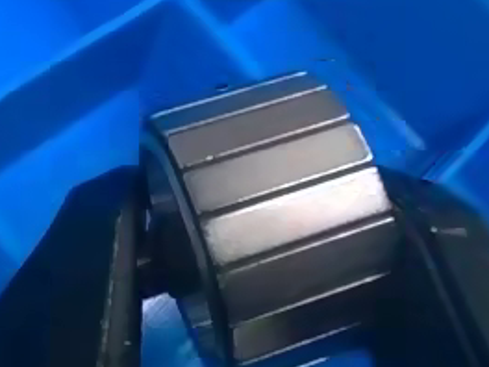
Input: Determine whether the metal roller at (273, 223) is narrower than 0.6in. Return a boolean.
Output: False
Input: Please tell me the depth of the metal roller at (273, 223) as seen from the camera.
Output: Its depth is about 0.075m.
